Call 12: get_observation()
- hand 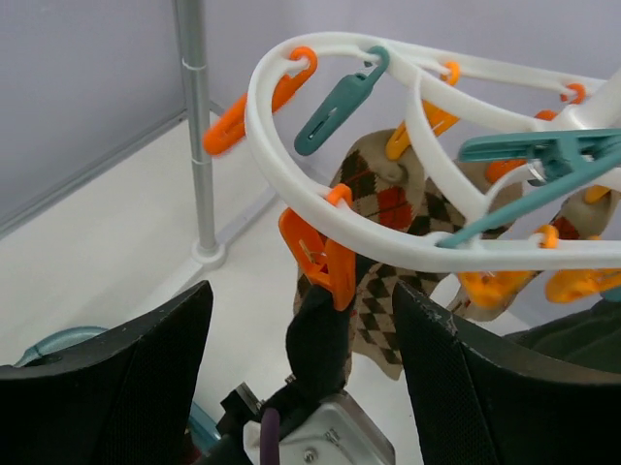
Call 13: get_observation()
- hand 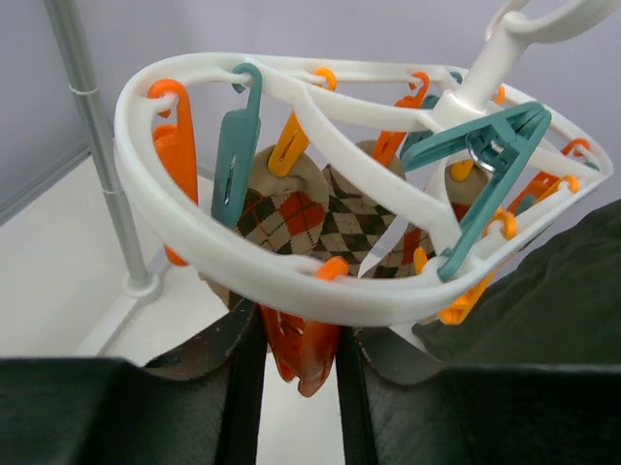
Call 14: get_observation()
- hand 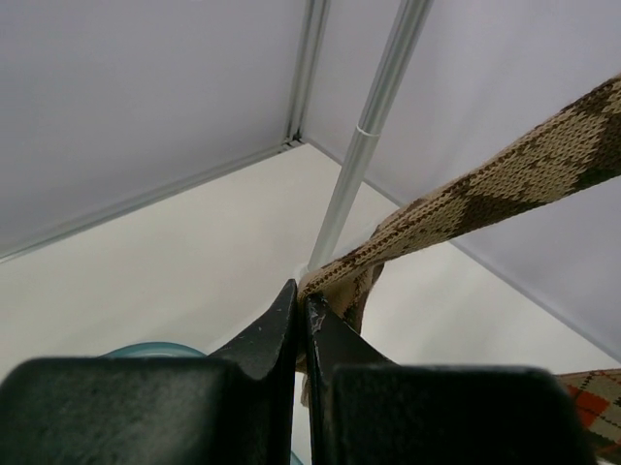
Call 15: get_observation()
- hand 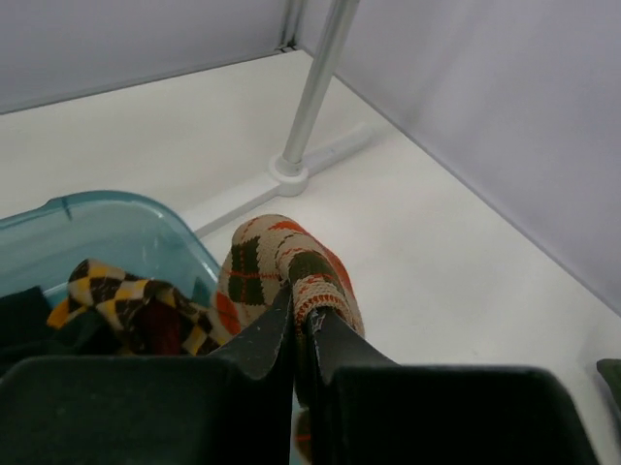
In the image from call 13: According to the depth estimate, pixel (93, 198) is 0.701 metres from the camera.
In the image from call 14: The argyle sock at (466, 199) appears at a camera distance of 0.113 metres.
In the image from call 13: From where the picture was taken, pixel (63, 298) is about 0.581 metres away.
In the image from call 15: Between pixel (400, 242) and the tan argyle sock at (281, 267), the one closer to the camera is the tan argyle sock at (281, 267).
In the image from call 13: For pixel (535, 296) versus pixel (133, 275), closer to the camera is pixel (535, 296).
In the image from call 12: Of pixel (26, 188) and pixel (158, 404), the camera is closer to pixel (158, 404).
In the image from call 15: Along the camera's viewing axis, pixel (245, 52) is 0.754 metres out.
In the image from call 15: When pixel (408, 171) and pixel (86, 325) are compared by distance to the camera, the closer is pixel (86, 325).
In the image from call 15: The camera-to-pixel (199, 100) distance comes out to 0.582 metres.
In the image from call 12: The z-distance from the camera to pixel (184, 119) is 0.848 metres.
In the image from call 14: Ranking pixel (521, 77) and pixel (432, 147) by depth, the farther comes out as pixel (432, 147).
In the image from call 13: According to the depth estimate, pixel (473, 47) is 0.455 metres from the camera.
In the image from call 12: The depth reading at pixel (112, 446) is 0.075 metres.
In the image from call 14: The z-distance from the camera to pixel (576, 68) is 0.463 metres.
